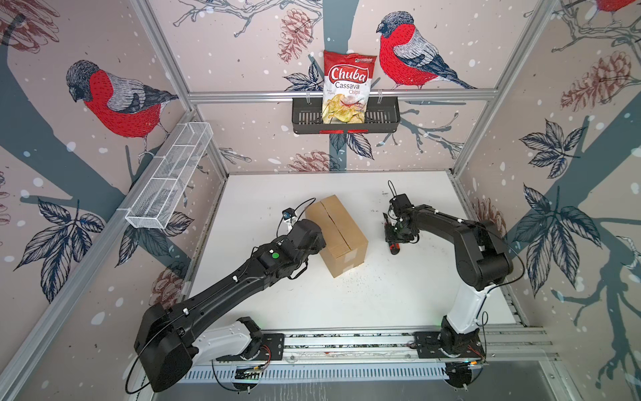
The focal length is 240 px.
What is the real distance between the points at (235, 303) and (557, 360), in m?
0.949
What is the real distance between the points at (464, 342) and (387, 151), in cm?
82.4
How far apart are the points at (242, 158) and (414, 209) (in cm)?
86.5
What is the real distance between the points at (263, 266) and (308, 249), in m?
0.120
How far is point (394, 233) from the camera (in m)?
0.880
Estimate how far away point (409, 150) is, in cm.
119.5
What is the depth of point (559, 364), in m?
0.724
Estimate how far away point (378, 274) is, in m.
0.899
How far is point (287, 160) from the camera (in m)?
1.235
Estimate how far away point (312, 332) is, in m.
0.777
